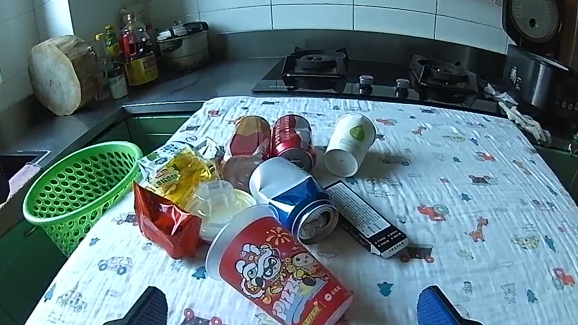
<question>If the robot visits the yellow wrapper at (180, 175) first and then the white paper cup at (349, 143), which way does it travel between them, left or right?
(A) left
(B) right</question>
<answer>(B) right</answer>
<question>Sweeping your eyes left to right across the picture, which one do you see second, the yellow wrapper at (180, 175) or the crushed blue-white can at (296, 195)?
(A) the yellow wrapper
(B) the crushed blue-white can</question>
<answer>(B) the crushed blue-white can</answer>
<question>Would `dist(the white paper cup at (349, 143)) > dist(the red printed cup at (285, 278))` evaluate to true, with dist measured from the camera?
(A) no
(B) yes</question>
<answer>(B) yes</answer>
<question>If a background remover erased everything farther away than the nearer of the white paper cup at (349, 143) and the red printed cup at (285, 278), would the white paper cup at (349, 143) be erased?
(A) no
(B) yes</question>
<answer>(B) yes</answer>
